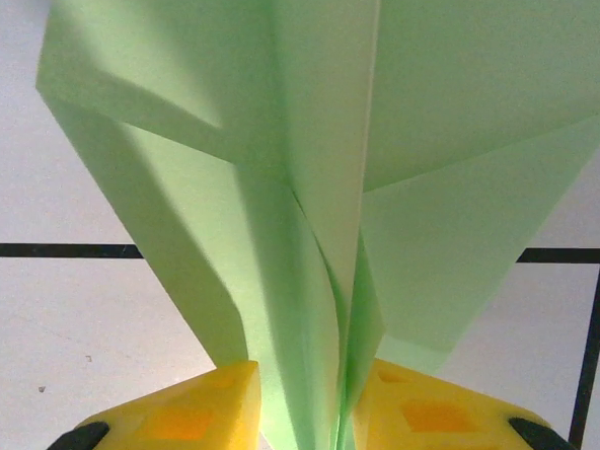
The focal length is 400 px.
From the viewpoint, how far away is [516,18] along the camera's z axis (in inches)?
3.44

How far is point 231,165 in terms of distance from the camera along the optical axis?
9.3 cm

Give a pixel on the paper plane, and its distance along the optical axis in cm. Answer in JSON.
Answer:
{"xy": [305, 188], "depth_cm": 9.2}

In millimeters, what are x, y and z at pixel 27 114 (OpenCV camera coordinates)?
(-68, -28, 98)

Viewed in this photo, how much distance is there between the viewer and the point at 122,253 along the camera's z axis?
0.106 m

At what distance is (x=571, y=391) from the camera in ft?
0.360

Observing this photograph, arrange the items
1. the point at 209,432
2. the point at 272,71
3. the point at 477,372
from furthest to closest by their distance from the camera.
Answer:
the point at 477,372 > the point at 272,71 > the point at 209,432

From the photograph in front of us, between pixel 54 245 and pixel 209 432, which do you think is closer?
pixel 209 432

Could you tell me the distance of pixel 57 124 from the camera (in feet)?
0.323

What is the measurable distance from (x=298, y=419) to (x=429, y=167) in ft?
0.233

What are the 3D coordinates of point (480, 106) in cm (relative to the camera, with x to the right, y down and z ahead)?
(4.1, -2.7, 9.1)

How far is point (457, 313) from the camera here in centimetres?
10.4

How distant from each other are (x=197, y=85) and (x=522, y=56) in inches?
2.86

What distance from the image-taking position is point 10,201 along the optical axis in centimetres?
10.4

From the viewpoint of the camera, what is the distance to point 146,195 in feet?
0.315

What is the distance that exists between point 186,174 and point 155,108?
0.016 metres

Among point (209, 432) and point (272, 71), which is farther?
point (272, 71)

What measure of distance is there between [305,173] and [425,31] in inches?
1.59
